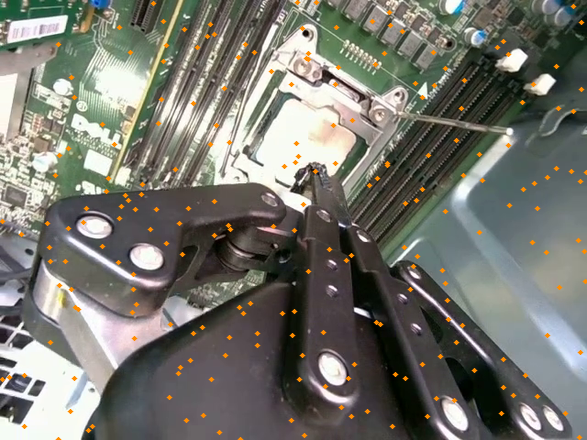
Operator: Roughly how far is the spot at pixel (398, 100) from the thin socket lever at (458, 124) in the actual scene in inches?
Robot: 1.4in.
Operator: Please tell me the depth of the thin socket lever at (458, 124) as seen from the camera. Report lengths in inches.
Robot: 7.6in.
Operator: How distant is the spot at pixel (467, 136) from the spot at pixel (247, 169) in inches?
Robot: 4.9in.
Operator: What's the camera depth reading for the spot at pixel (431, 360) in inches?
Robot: 3.1in.
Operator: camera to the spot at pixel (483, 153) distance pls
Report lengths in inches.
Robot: 8.2in.
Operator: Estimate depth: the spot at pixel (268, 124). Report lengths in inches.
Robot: 7.5in.
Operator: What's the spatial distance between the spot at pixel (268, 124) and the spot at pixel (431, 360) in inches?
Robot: 5.7in.
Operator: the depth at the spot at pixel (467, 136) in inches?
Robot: 7.9in.
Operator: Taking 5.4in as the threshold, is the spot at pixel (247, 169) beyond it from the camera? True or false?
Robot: True.
